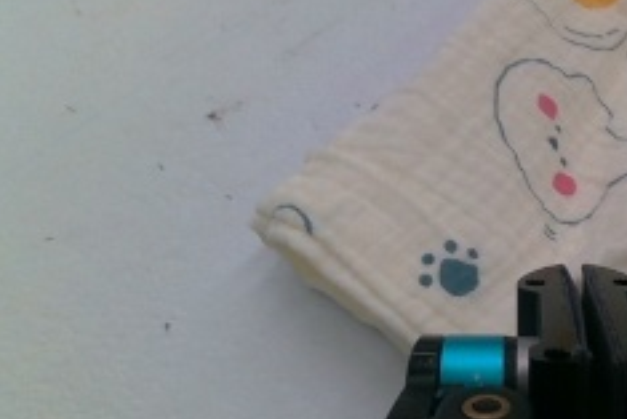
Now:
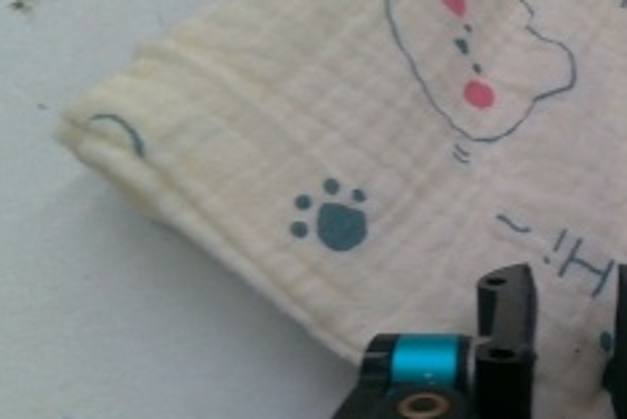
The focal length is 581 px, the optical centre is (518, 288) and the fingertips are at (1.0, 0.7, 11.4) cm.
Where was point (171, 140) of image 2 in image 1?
[330, 219]
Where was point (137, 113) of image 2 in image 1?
[306, 201]
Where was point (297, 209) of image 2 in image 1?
[424, 264]
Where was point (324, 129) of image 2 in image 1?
[445, 203]
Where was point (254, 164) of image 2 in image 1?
[391, 231]
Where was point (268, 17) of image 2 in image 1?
[403, 122]
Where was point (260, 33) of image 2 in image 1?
[397, 134]
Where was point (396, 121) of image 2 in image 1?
[503, 200]
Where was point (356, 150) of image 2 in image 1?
[471, 219]
